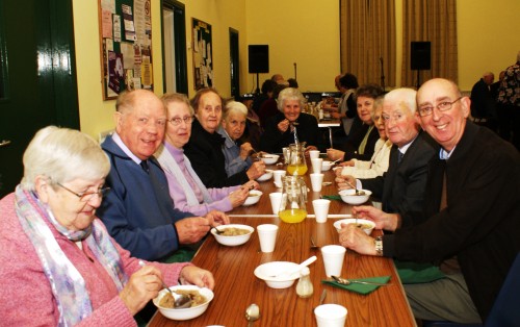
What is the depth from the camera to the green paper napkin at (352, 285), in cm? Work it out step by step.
Edges: (322, 282), (390, 279)
Physical size parallel to the image plane ≈ 21.2 cm
Size in the image = √((390 − 322)² + (282 − 279)²) = 68 px
Focal length ≈ 550 px
Depth = focal length × physical size ÷ size in the image = 550 × 21.2 ÷ 68 = 171.5 cm
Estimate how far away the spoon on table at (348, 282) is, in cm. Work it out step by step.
Edges: (331, 279), (390, 280)
Physical size parallel to the image plane ≈ 18.7 cm
Size in the image = √((390 − 331)² + (280 − 279)²) = 59 px
Depth = focal length × physical size ÷ size in the image = 550 × 18.7 ÷ 59 = 174.3 cm
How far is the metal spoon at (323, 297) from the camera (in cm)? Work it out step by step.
Edges: (326, 289), (319, 304)
Physical size parallel to the image plane ≈ 4.9 cm
Size in the image = √((326 − 319)² + (304 − 289)²) = 17 px
Depth = focal length × physical size ÷ size in the image = 550 × 4.9 ÷ 17 = 158.5 cm
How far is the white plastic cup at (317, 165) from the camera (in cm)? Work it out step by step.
Edges: (317, 158), (317, 173)
Physical size parallel to the image plane ≈ 10.7 cm
Size in the image = 173 − 158 = 15 px
Depth = focal length × physical size ÷ size in the image = 550 × 10.7 ÷ 15 = 392.3 cm
